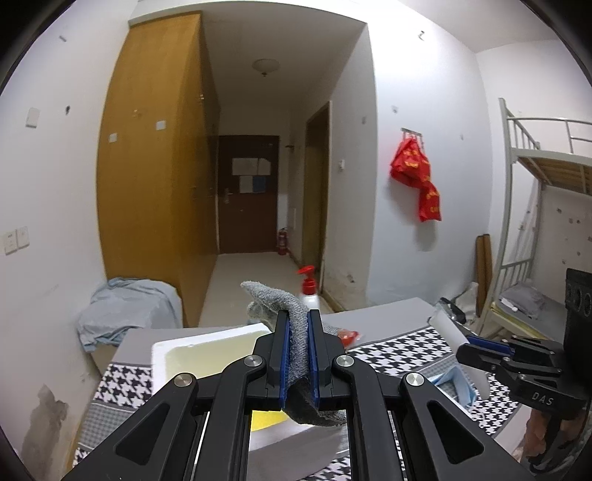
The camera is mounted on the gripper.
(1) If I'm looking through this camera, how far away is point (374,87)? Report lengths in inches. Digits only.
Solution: 46.4
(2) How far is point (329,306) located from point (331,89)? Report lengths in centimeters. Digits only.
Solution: 218.9
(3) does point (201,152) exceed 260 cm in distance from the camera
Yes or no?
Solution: No.
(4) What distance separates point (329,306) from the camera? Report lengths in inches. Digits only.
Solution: 85.9
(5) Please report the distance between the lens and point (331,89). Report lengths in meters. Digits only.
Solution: 1.802
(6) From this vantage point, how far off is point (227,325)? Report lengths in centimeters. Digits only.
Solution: 182.3
